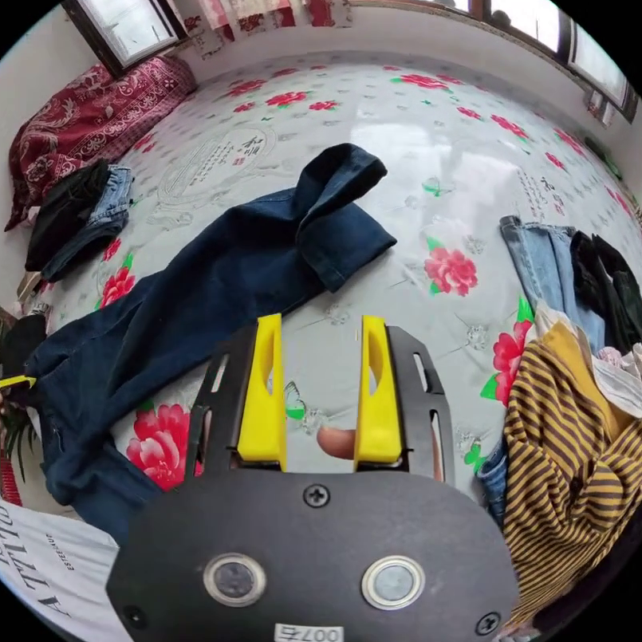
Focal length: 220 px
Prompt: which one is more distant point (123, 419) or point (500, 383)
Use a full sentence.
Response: Looking at point (123, 419) and point (500, 383), the one further back is point (123, 419).

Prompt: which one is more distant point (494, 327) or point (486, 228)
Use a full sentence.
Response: Looking at point (494, 327) and point (486, 228), the one further back is point (486, 228).

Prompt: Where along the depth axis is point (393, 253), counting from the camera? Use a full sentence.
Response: Point (393, 253) appears at a camera distance of 30.5 centimeters.

